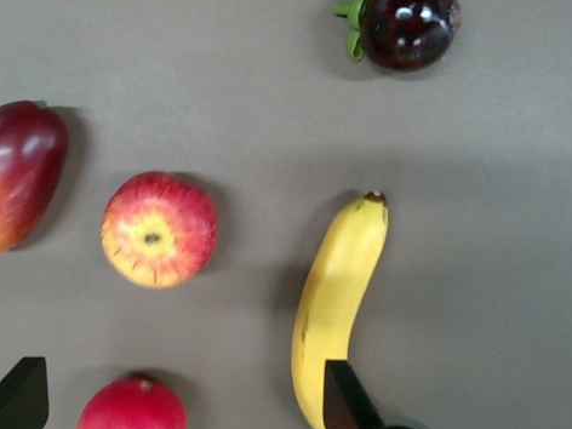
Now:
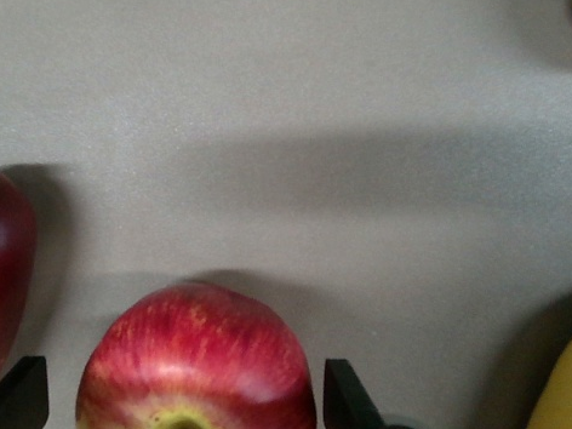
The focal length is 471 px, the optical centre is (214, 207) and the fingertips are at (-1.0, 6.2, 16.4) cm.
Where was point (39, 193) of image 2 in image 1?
[69, 123]
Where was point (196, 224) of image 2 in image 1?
[154, 146]
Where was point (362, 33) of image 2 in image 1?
[247, 50]
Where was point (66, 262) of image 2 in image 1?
[81, 163]
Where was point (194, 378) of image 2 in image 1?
[161, 203]
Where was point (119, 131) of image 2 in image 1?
[115, 92]
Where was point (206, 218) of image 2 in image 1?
[160, 143]
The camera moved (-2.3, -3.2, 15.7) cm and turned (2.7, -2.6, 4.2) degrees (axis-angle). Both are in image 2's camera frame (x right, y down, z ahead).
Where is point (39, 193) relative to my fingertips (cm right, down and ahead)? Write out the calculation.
In image 1: (69, 123)
Lens distortion: small
With the camera's turn undone = (69, 123) rotated by (-2.7, 2.6, -4.2) degrees = (88, 156)
Parallax in x = 88 - 39 = 49 px
Pixels from centre = 88 - 214 = -126 px
Depth = (focal length · move right - pixels from centre · move ahead) / parallax = (471 · (-2.3) - (-126) · 15.7) / 49 = (-1083.3 - (-1978.2)) / 49 = 894.9 / 49 = 18.3 cm
Right of the camera = (x - centre x) · depth / focal length = (39 - 214) · 18.3 / 471 = -6.8 cm
Down from the camera = (y - centre y) · depth / focal length = (193 - 207) · 18.3 / 471 = -0.5 cm
From the fingertips = (right, down, depth) - fingertips = (-6.8, -0.5, 18.3) - (-1.0, 6.2, 16.4) = (-5.8, -6.7, 1.9) cm
Between the fingers? no
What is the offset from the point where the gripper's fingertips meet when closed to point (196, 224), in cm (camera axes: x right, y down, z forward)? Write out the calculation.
In image 1: (154, 146)
Lens distortion: small
With the camera's turn undone = (154, 146) rotated by (-2.7, 2.6, -4.2) degrees = (172, 172)
Parallax in y = 172 - 224 = -52 px
Pixels from centre = 172 - 207 = -35 px
Depth = (focal length · move down - pixels from centre · move ahead) / parallax = (471 · (-3.2) - (-35) · 15.7) / (-52) = (-1507.2 - (-549.5)) / (-52) = -957.7 / (-52) = 18.4 cm
Right of the camera = (x - centre x) · depth / focal length = (196 - 214) · 18.4 / 471 = -0.7 cm
Down from the camera = (y - centre y) · depth / focal length = (224 - 207) · 18.4 / 471 = 0.7 cm
From the fingertips = (right, down, depth) - fingertips = (-0.7, 0.7, 18.4) - (-1.0, 6.2, 16.4) = (0.3, -5.5, 2.0) cm
Between the fingers? no
